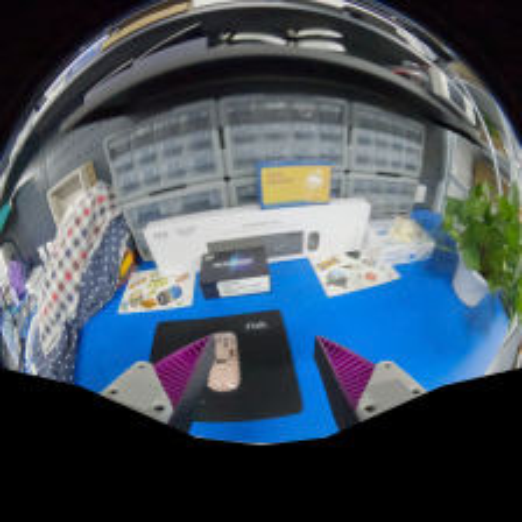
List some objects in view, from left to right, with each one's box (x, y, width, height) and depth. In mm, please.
- clear plastic drawer cabinet: [105, 100, 119, 100]; 367 mm
- sticker sheet: [119, 270, 77, 45]; 451 mm
- clear plastic drawer cabinet: [121, 182, 107, 79]; 445 mm
- white keyboard box: [144, 198, 227, 77]; 457 mm
- black mouse pad: [149, 310, 154, 112]; 272 mm
- black box: [200, 247, 70, 51]; 413 mm
- clear plastic drawer cabinet: [219, 96, 131, 81]; 362 mm
- clear plastic drawer cabinet: [228, 172, 117, 35]; 449 mm
- yellow box: [259, 161, 72, 46]; 384 mm
- sticker sheet: [310, 252, 91, 44]; 455 mm
- clear plastic drawer cabinet: [347, 172, 70, 47]; 498 mm
- clear plastic drawer cabinet: [347, 103, 77, 74]; 386 mm
- white tissue pack: [364, 217, 69, 49]; 431 mm

